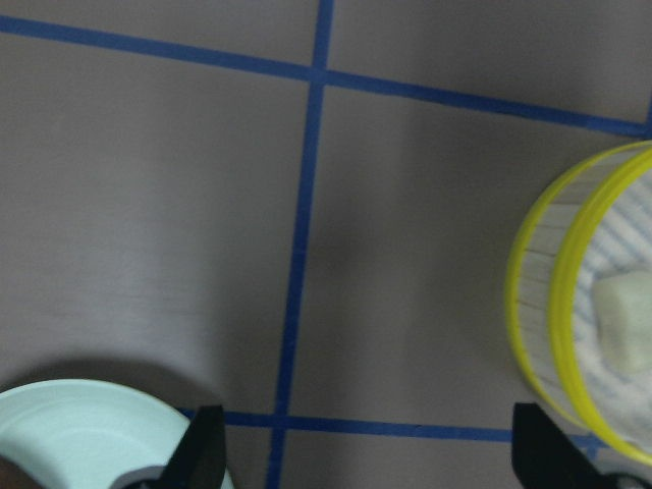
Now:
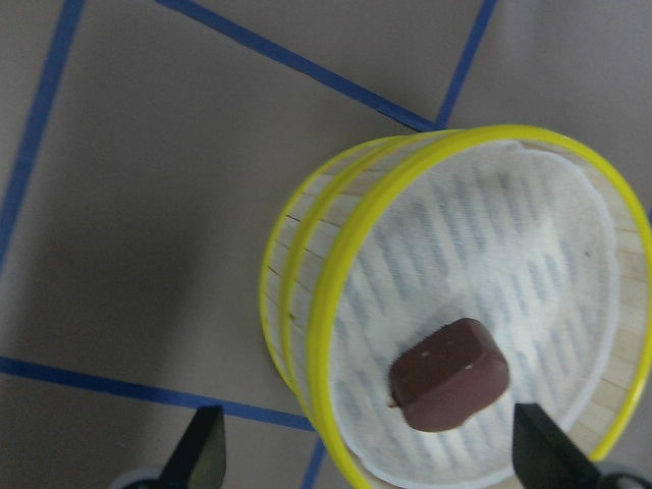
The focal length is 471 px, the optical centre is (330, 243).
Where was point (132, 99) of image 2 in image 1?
[371, 179]
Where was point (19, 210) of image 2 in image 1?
[301, 294]
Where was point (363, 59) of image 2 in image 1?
[564, 83]
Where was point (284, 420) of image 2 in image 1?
hidden
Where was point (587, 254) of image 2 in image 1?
out of view
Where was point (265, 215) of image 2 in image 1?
[500, 253]
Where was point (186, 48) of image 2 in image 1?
[407, 122]
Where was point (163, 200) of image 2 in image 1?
[410, 259]
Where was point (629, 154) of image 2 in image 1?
out of view
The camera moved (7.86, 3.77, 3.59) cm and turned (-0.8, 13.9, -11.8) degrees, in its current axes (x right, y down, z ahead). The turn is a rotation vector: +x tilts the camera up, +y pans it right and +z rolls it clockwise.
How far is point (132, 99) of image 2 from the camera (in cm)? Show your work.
In image 1: (371, 179)
Lens distortion: small
With the camera's turn undone = (371, 179) rotated by (0.8, -13.9, 11.8) degrees = (270, 170)
Parallax in x = 270 - 132 = 138 px
Pixels from centre = 270 - 330 = -60 px
Depth = (focal length * move right - pixels from centre * move ahead) / parallax = (471 * 7.86 - (-60) * 3.59) / 138 = (3702.06 - (-215.4)) / 138 = 3917.46 / 138 = 28.4 cm
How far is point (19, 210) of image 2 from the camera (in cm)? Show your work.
In image 1: (301, 294)
Lens distortion: small
With the camera's turn undone = (301, 294) rotated by (0.8, -13.9, 11.8) degrees = (173, 270)
Parallax in x = 173 - 19 = 154 px
Pixels from centre = 173 - 330 = -157 px
Depth = (focal length * move right - pixels from centre * move ahead) / parallax = (471 * 7.86 - (-157) * 3.59) / 154 = (3702.06 - (-563.63)) / 154 = 4265.69 / 154 = 27.7 cm
